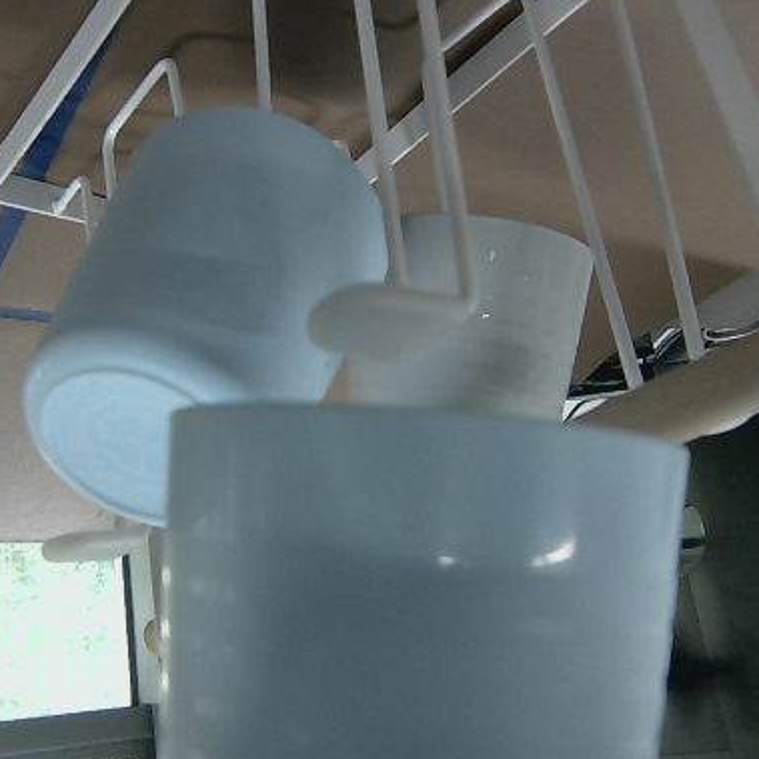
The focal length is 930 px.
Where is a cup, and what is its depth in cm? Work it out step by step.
Location: (241, 219)
Endpoints: (112, 508), (304, 124)
Size in pixels = √((304 − 112)² + (508 − 124)²) = 429 px
Actual size ≈ 10.0 cm
Distance from the camera = focal length × actual size ÷ size in pixels = 930 × 10.0 ÷ 429 = 21.7 cm
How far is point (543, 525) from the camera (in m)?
0.111
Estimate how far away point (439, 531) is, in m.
0.109
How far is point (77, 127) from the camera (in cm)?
33.3
